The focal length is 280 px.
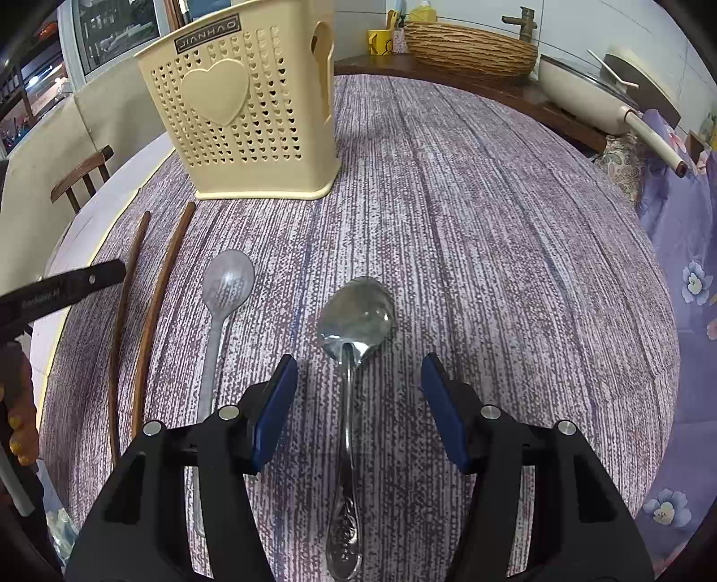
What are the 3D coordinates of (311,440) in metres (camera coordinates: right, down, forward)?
(-0.022, 0.069, 0.111)

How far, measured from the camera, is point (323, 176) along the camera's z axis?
0.651ft

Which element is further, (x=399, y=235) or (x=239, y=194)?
(x=239, y=194)

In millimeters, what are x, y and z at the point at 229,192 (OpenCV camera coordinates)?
(-113, -84, 211)

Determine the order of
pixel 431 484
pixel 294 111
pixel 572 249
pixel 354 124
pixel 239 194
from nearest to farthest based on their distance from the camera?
pixel 431 484
pixel 294 111
pixel 572 249
pixel 239 194
pixel 354 124

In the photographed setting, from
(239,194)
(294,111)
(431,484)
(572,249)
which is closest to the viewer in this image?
(431,484)

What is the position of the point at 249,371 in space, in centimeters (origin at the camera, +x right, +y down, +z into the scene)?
(-5.6, 4.2, 13.0)

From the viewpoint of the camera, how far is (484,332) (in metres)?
0.137

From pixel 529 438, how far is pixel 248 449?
3.16 inches

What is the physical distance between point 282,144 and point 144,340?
0.159 m

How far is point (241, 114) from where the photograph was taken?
146mm

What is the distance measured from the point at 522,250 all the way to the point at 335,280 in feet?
0.431

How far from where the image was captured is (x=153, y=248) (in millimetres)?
186

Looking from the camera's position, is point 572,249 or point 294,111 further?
point 572,249

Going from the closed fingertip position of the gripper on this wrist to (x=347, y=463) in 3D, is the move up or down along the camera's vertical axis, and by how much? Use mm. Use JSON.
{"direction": "down", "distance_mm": 40}

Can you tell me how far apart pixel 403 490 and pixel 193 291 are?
0.549 feet

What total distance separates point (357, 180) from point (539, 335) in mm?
178

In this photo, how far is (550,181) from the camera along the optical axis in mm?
223

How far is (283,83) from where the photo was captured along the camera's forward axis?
127mm

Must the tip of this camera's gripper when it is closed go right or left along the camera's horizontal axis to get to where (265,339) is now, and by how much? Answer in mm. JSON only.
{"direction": "left", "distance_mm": 51}

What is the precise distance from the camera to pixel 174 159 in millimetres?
284

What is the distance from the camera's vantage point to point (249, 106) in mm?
141

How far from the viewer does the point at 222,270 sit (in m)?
0.149

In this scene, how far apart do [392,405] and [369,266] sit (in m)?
0.082

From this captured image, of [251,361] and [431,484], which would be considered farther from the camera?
[251,361]

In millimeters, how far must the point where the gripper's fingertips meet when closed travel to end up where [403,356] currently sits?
21

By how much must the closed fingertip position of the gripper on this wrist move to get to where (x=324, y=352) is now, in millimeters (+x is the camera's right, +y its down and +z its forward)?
(-18, -5, 6)
